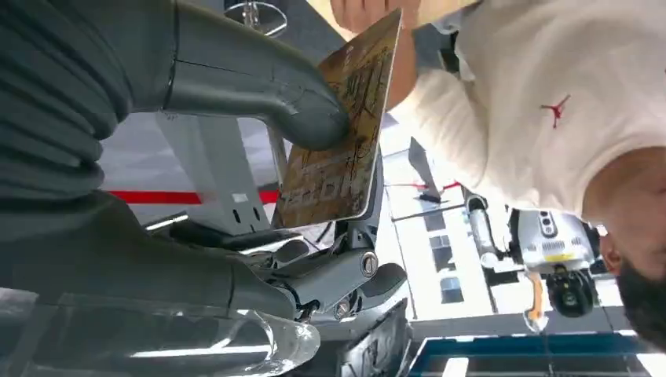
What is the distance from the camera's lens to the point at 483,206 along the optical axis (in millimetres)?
1763

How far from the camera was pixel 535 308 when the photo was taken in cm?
160.1

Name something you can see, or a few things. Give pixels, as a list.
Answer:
- yellow-brown printed card [352, 163]

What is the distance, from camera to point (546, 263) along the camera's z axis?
1.624 metres

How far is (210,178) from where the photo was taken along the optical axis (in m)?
1.098
